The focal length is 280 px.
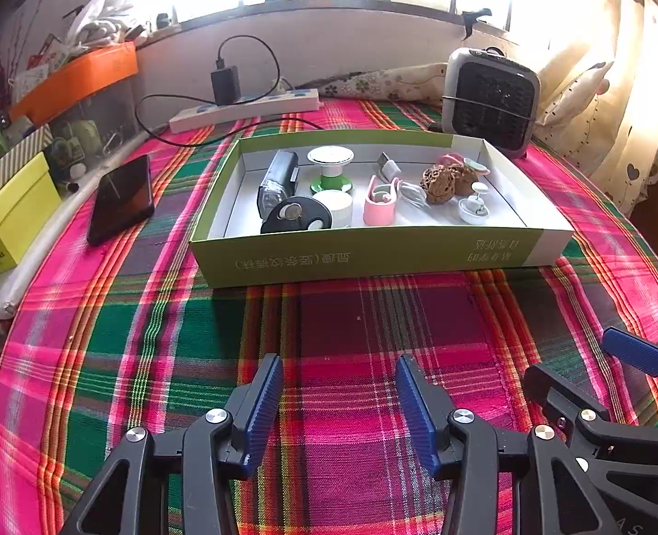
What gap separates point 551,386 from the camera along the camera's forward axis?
85mm

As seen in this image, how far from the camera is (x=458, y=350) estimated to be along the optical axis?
12.8 centimetres

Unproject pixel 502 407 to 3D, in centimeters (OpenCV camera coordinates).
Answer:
(8.2, 6.5, 10.4)

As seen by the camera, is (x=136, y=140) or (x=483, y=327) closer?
(x=483, y=327)

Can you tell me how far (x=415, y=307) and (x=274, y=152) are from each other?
0.187 meters

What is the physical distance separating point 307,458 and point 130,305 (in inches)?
5.64

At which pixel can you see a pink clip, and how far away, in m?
(379,202), 0.198 m

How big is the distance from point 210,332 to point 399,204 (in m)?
0.159

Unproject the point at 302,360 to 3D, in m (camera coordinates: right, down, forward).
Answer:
(-0.012, 0.043, 0.127)

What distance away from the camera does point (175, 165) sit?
289 millimetres

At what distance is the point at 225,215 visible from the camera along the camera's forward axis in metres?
0.192

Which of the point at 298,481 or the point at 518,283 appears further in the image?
the point at 518,283

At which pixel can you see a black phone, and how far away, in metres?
(120, 198), 0.232 metres

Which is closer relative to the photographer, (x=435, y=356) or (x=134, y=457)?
(x=134, y=457)

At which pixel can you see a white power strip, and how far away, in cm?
(247, 108), 39.3 cm

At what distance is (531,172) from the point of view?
0.281 meters

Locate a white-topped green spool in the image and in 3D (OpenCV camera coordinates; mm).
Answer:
[331,170], at (1, -72, 203)

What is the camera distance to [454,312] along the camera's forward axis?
0.469 feet

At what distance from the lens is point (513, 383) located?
0.112 metres

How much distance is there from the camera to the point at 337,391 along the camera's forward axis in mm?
116

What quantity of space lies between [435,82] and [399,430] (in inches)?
21.12

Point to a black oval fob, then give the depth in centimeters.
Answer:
(295, 214), 16.8 centimeters
